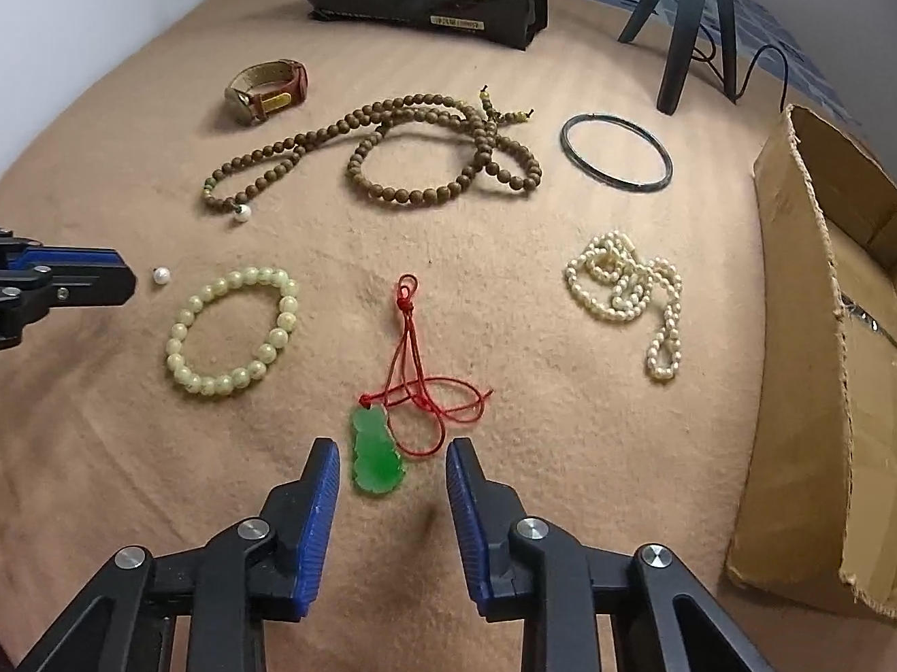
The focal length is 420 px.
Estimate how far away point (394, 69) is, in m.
0.253
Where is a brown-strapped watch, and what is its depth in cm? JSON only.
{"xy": [248, 109], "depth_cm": 23.0}
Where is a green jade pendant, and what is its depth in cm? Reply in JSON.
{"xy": [376, 466], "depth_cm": 13.7}
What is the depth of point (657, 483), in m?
0.122
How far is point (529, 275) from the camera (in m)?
0.165
